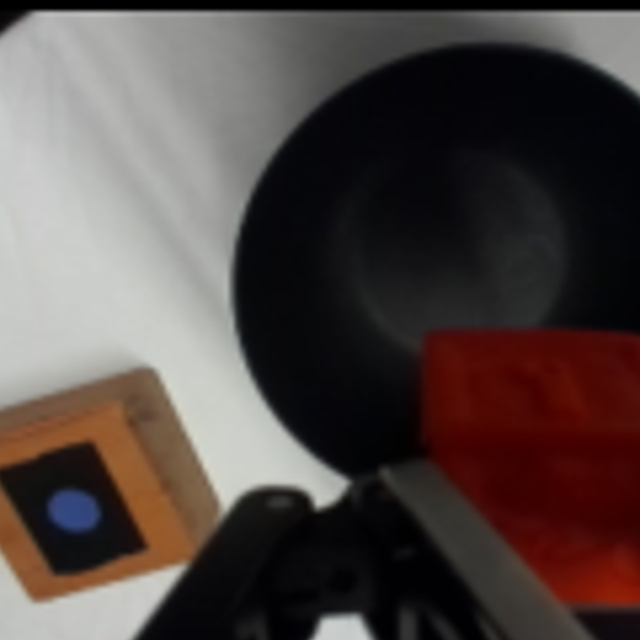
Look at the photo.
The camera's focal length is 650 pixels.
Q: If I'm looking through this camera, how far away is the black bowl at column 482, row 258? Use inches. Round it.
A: Looks like 11 in.
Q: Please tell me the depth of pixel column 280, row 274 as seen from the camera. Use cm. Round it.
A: I'd say 25 cm.
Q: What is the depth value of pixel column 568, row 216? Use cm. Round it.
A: I'd estimate 27 cm.
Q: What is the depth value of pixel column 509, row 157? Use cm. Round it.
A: It's 26 cm away.
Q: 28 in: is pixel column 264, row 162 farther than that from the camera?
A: no
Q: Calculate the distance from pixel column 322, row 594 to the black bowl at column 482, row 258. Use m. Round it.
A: ~0.20 m
